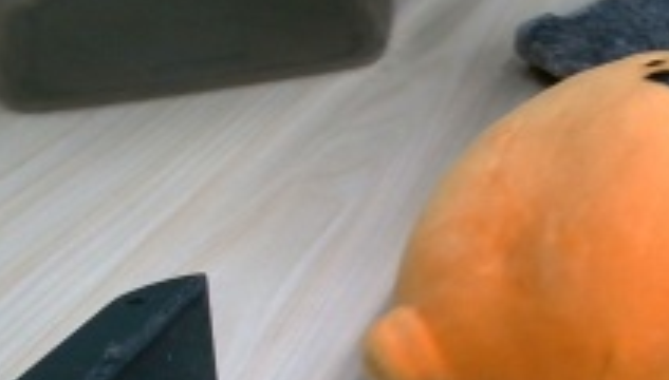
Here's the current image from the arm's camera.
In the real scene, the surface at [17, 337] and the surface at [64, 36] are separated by 140 millimeters, point to point.
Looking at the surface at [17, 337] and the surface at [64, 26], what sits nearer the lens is the surface at [17, 337].
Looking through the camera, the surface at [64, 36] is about 328 millimeters away.
